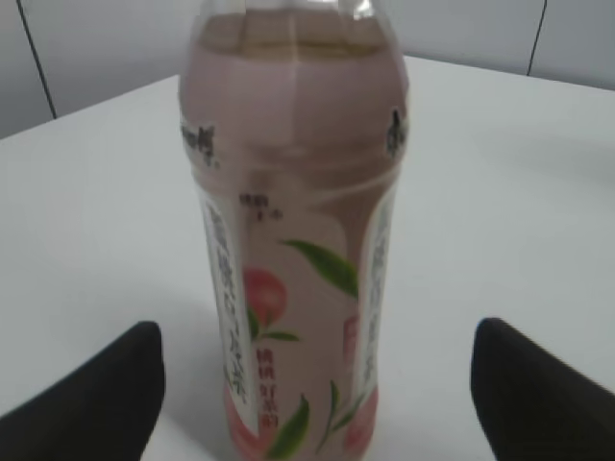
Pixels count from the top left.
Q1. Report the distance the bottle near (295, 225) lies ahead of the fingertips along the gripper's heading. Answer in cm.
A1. 1.0 centimeters

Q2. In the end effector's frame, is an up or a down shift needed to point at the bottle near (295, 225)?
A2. up

